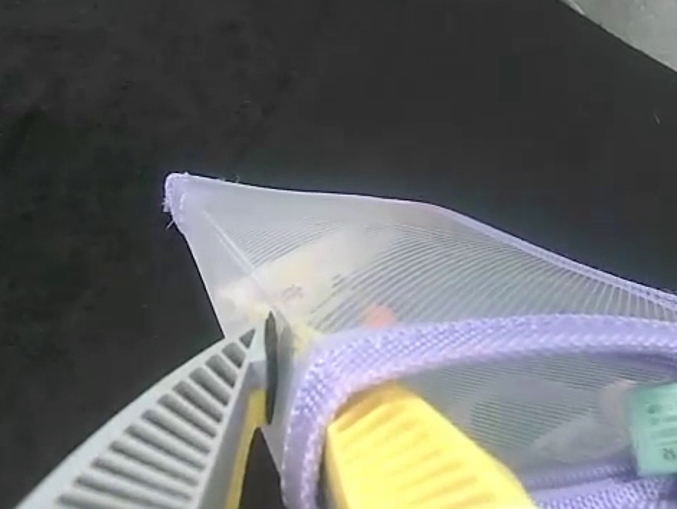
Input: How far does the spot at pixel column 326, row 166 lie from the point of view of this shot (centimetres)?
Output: 31.7 cm
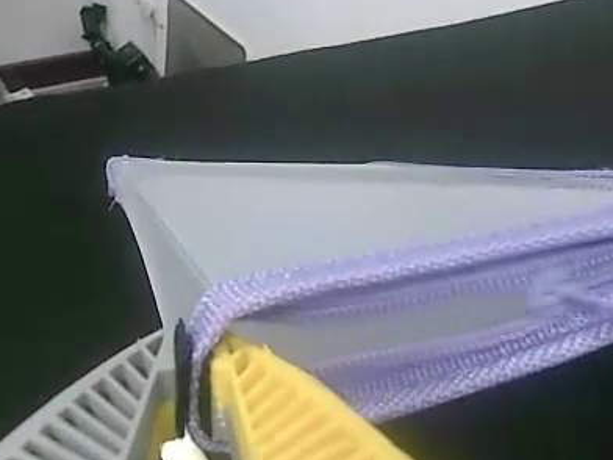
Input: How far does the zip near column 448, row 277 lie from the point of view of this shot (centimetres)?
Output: 15.4 cm
